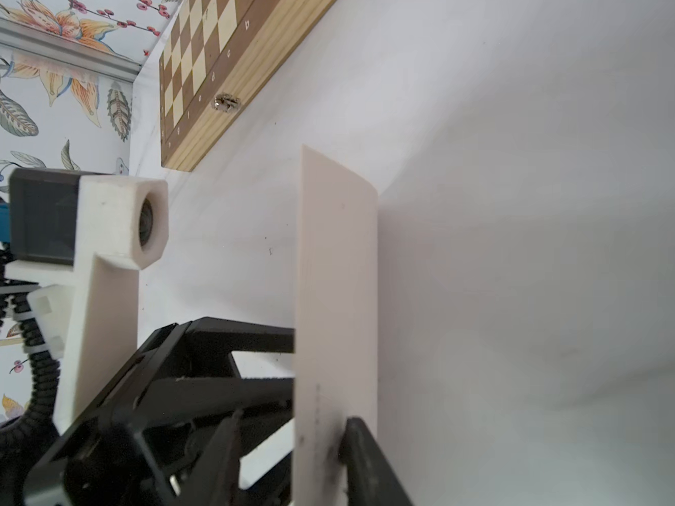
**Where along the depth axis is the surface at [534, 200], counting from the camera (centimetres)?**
11.9

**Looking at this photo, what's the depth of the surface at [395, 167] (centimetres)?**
15.7

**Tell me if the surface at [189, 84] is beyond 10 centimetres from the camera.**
yes

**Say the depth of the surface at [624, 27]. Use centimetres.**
10.6

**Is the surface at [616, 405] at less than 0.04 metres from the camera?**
no

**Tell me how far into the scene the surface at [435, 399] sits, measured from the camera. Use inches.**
5.5

